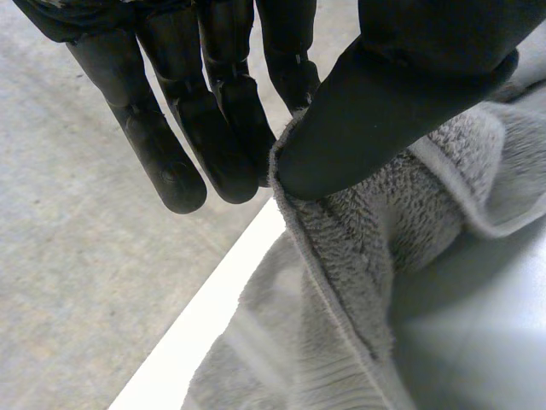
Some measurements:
Query: What depth does the camera see the spot at (246,237) at?
1. 180 mm
2. 348 mm
3. 1297 mm
4. 672 mm
Result: 4.
Query: Report the depth value at the spot at (2,304).
1. 527 mm
2. 162 mm
3. 292 mm
4. 950 mm
Result: 1.
Query: Looking at this photo, what's the depth of the spot at (206,214)?
1. 684 mm
2. 1045 mm
Result: 1.
